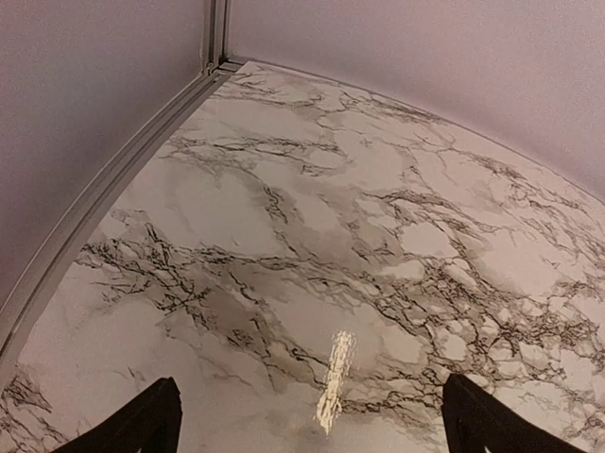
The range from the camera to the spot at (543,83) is 36 centimeters.
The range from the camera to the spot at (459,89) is 41 centimeters.
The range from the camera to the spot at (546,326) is 24 centimeters.
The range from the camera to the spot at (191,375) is 17 centimeters.
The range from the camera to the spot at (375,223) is 27 centimeters.
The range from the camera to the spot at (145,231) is 22 centimeters.
